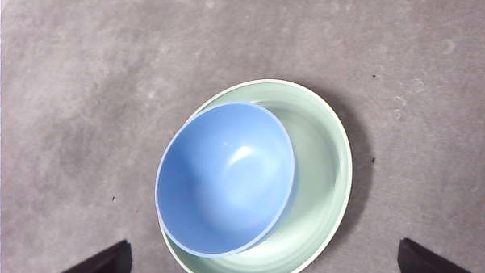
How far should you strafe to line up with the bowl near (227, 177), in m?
That's 0.038m left.
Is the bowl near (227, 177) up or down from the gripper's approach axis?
Move the gripper down.
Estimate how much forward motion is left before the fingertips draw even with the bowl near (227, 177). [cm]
Roughly 22.9cm.
